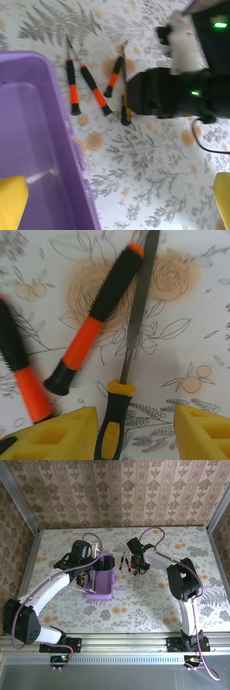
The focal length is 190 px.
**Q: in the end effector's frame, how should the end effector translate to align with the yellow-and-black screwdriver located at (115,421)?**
0.012 m to the left, then 0.016 m down

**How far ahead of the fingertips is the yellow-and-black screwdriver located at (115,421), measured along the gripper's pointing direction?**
0.011 m

